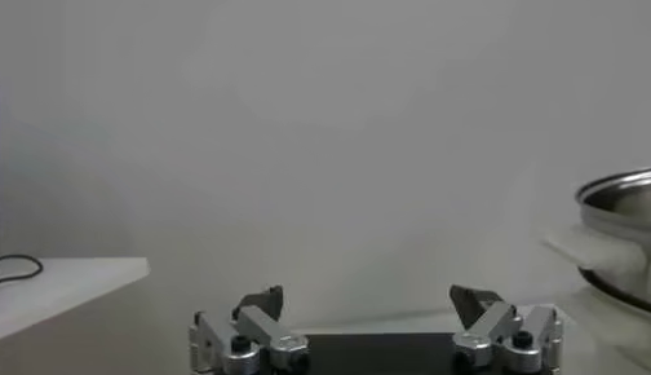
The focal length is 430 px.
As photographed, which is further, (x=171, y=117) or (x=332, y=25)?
(x=171, y=117)

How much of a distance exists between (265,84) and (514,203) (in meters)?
0.450

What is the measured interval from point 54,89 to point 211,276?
0.433 meters

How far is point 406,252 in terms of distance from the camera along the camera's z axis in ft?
2.340

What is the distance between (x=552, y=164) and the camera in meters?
0.655

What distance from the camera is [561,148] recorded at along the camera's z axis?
2.129 ft

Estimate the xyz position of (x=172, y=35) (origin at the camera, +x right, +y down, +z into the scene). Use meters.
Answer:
(-0.256, -0.254, 0.728)

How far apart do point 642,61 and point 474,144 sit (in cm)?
26.8

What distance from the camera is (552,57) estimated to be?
63.3 cm

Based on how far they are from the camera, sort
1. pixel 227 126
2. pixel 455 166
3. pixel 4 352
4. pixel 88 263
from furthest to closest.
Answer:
pixel 4 352 > pixel 227 126 > pixel 455 166 > pixel 88 263

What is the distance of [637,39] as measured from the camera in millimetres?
611

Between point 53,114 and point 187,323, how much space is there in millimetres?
451

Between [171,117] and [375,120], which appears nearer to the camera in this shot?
[375,120]

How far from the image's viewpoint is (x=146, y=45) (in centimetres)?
73.7

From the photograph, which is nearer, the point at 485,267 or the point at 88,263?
the point at 88,263

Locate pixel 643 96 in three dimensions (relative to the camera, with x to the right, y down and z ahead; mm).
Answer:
(479, -137, 619)

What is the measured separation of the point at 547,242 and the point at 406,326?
1.207 ft

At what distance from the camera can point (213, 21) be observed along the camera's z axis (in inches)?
28.04

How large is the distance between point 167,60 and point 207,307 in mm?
441

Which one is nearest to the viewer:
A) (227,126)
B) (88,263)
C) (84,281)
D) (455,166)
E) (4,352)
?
(84,281)

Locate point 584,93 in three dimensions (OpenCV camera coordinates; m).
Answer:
(0.395, -0.142, 0.633)

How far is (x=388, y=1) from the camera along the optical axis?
2.174 ft

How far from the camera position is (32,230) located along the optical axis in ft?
2.707
